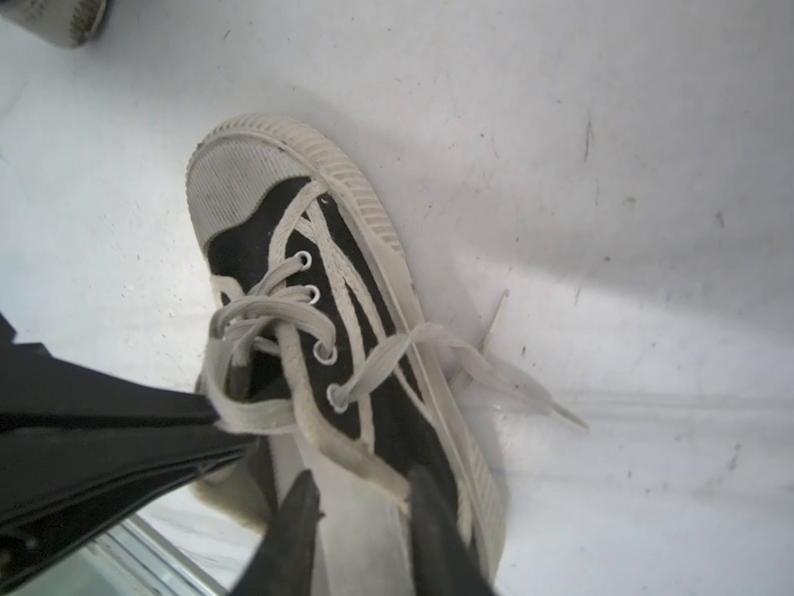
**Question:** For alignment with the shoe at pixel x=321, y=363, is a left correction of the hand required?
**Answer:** yes

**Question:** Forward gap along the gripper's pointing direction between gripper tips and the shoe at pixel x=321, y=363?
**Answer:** 3 centimeters from the fingertips.

